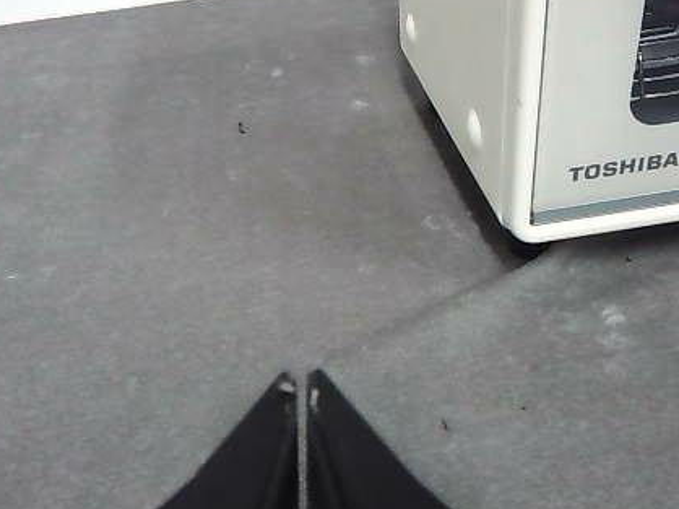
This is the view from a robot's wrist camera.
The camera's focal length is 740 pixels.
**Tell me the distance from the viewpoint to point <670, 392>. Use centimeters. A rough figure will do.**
About 26 centimeters

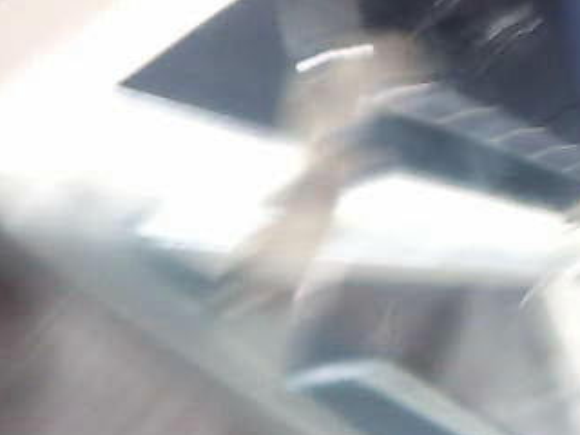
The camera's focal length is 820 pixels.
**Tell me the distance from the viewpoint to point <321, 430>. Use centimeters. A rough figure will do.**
About 11 centimeters

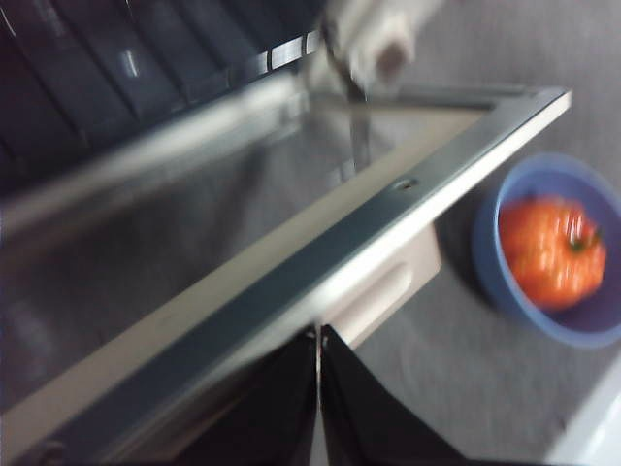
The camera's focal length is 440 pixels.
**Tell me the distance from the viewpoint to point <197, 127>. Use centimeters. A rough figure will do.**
About 28 centimeters

